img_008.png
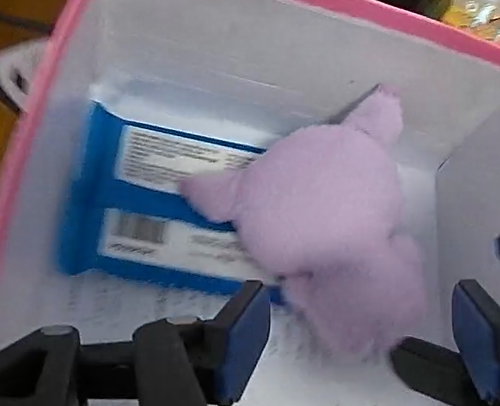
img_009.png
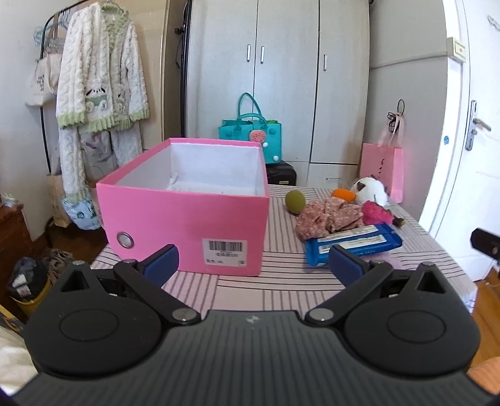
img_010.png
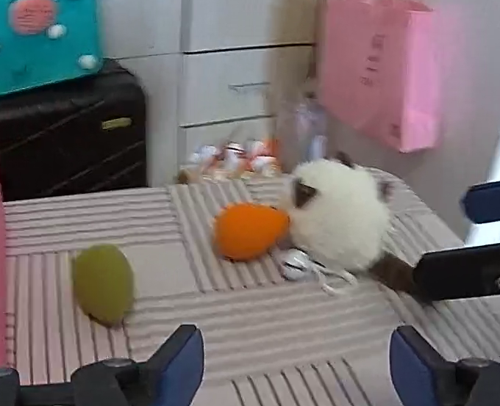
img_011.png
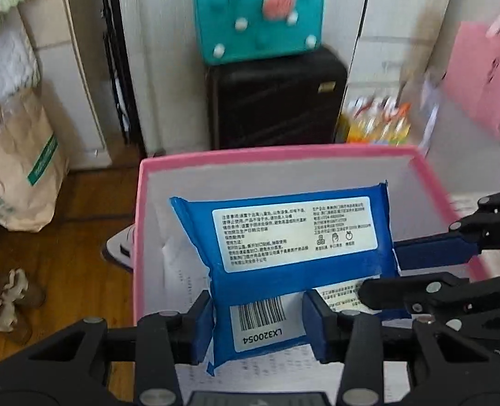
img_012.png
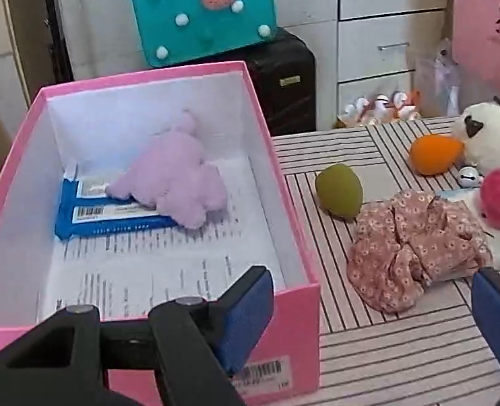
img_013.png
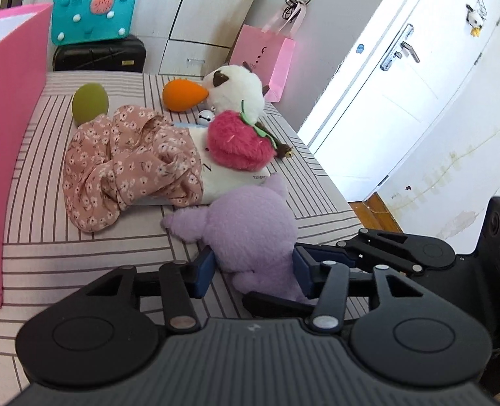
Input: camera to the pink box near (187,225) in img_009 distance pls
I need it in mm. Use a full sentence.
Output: The camera is separated from the pink box near (187,225) in img_009 by 241 millimeters.
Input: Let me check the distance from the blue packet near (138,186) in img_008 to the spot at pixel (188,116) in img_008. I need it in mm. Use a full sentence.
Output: The real-world distance between the blue packet near (138,186) in img_008 and the spot at pixel (188,116) in img_008 is approximately 47 millimeters.
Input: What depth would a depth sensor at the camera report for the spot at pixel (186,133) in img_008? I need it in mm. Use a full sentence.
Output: Seen from the camera, the spot at pixel (186,133) in img_008 lies at a depth of 271 millimeters.
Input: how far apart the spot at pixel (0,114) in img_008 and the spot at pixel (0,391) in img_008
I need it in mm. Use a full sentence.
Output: The straight-line distance between the spot at pixel (0,114) in img_008 and the spot at pixel (0,391) in img_008 is 963 millimeters.
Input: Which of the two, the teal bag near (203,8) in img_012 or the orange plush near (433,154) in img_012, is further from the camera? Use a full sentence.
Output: Seen from the camera, of the teal bag near (203,8) in img_012 and the orange plush near (433,154) in img_012 the further one is the teal bag.
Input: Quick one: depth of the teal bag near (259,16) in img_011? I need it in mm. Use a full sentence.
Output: The photo places the teal bag near (259,16) in img_011 at a depth of 663 millimeters.
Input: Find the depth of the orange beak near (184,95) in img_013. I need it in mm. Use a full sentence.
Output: The orange beak near (184,95) in img_013 appears at a camera distance of 243 millimeters.
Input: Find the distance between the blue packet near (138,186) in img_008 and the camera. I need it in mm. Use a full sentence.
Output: Looking through the camera, the blue packet near (138,186) in img_008 is about 250 millimeters away.
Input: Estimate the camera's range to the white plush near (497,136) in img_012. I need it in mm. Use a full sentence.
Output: The distance between the lens and the white plush near (497,136) in img_012 is 421 millimeters.
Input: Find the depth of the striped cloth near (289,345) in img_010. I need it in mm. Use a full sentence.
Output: In camera coordinates, the striped cloth near (289,345) in img_010 has a depth of 322 millimeters.
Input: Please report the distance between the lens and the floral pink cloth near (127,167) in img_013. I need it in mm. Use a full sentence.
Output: Seen from the camera, the floral pink cloth near (127,167) in img_013 lies at a depth of 124 millimeters.
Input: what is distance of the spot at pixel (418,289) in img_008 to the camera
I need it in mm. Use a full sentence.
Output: The spot at pixel (418,289) in img_008 has a depth from the camera of 234 millimeters.
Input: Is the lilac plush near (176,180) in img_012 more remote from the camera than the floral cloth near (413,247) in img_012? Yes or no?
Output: yes
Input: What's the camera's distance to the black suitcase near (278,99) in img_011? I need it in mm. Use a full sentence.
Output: The black suitcase near (278,99) in img_011 has a depth from the camera of 795 millimeters.
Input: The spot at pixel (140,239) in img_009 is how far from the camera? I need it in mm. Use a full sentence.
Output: The camera sees the spot at pixel (140,239) in img_009 at a depth of 247 millimeters.
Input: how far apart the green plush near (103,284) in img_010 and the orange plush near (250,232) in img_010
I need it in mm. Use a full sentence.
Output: Going straight from the green plush near (103,284) in img_010 to the orange plush near (250,232) in img_010 covers 107 millimeters.
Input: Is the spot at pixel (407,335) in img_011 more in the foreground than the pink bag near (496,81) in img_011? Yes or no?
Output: yes
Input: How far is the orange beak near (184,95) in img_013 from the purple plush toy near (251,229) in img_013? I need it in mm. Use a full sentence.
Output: The distance from the orange beak near (184,95) in img_013 to the purple plush toy near (251,229) in img_013 is 182 millimeters.
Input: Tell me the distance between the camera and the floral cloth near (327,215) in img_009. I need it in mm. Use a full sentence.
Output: The z-distance from the camera to the floral cloth near (327,215) in img_009 is 319 millimeters.
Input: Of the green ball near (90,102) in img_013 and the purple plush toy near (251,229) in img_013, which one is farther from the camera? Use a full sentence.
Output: Comparing the purple plush toy near (251,229) in img_013 with the green ball near (90,102) in img_013, the object at greater depth is the green ball.
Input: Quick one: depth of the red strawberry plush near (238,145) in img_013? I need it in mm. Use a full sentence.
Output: The red strawberry plush near (238,145) in img_013 has a depth from the camera of 187 millimeters.
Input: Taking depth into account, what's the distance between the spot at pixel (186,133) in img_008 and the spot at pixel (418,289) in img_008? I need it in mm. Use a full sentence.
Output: The spot at pixel (186,133) in img_008 and the spot at pixel (418,289) in img_008 sit about 128 millimeters from each other.
